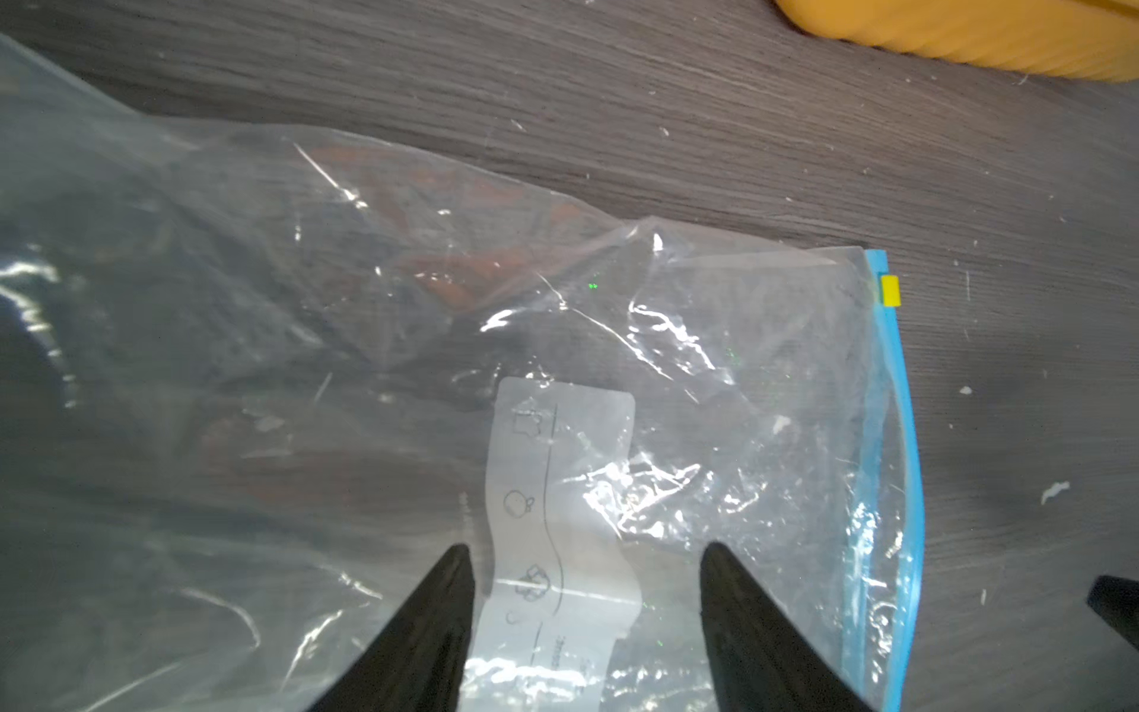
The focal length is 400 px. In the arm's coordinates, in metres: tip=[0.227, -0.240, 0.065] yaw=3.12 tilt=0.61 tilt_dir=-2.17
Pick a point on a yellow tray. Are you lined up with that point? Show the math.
Yellow tray: at (1038, 33)
Going straight down, the gripper lands at: (531, 498)
Gap right in the picture: about 0.232 m
Gap up in the picture: about 0.188 m
Picture right, in the arm's axes = (cos(yaw), sin(yaw)) = (cos(3.12), sin(3.12)) = (-1.000, 0.022)
Picture up, in the arm's axes = (-sin(yaw), cos(yaw)) = (-0.022, -1.000)
Move = gap right * picture right + gap up * picture up = 0.232 * (-1.000, 0.022) + 0.188 * (-0.022, -1.000) = (-0.236, -0.183) m
New position = tip + move = (0.227, -0.240) + (-0.236, -0.183) = (-0.009, -0.423) m
Distance to move = sqrt((-0.236)^2 + (-0.183)^2) = 0.299 m
Lined up (within 0.02 m)? 0.299 >= 0.02, so no
